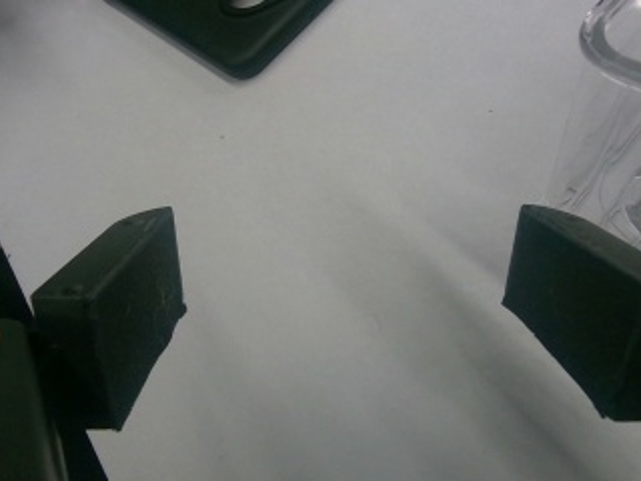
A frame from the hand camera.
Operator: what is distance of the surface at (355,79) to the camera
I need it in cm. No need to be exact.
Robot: Its depth is about 19 cm.
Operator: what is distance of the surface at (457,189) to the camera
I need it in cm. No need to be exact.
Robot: Its depth is about 15 cm.
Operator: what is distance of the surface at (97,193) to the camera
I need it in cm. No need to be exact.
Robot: Its depth is about 21 cm.
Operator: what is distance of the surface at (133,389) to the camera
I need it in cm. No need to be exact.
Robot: Its depth is about 8 cm.
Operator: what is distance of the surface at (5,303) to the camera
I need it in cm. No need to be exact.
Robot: Its depth is about 21 cm.
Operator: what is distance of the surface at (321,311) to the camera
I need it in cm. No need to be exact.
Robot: Its depth is about 15 cm.
